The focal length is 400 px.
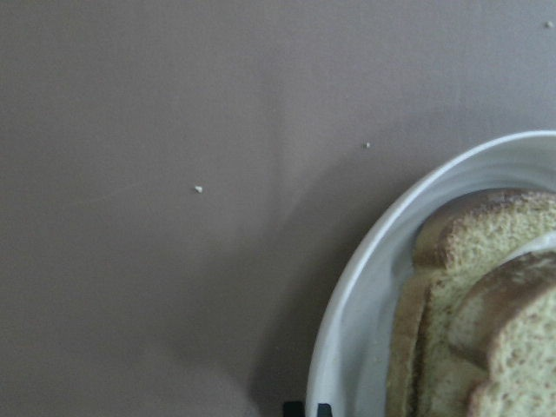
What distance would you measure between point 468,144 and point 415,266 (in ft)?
0.192

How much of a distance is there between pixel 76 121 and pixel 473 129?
0.502 ft

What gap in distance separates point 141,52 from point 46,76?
0.099 ft

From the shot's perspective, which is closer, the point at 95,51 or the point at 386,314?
the point at 95,51

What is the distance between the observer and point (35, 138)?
0.128m

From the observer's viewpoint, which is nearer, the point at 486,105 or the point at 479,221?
the point at 479,221

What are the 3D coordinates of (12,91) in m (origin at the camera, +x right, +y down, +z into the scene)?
(-0.083, -0.037, 0.125)

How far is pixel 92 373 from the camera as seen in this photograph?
142 millimetres

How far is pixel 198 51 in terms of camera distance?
0.138 metres

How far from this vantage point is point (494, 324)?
12.4cm

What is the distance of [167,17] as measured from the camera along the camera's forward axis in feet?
0.441

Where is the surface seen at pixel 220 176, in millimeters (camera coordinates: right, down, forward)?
(-21, -12, 145)

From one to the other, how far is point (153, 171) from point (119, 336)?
59 mm

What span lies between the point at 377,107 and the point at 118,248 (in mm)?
109

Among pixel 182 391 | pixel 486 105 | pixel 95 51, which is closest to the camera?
pixel 95 51

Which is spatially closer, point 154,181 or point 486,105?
point 154,181

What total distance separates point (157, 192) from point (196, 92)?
37 mm

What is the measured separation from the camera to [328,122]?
0.153 meters

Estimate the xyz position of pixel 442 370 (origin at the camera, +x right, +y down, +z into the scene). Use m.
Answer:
(0.056, 0.055, 0.138)

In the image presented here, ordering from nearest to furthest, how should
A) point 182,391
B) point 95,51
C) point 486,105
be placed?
point 95,51
point 182,391
point 486,105

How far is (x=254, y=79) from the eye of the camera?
0.144 metres

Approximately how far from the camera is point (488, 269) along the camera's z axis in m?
0.149

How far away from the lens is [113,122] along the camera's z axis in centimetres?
13.4
